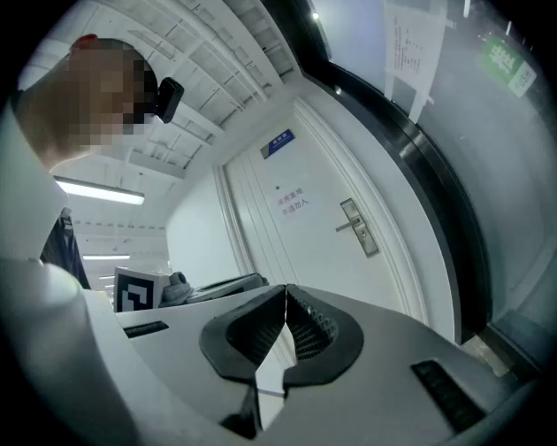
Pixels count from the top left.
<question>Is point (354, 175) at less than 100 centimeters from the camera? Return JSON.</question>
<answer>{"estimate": true}</answer>
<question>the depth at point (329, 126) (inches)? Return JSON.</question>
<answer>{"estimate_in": 28.1}</answer>
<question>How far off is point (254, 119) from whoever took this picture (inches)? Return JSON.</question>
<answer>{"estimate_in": 41.6}</answer>
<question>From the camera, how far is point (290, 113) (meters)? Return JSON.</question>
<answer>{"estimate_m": 0.898}</answer>
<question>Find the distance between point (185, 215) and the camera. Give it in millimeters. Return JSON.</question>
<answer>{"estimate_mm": 1399}</answer>
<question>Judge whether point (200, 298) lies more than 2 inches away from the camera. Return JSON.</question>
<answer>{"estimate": true}</answer>
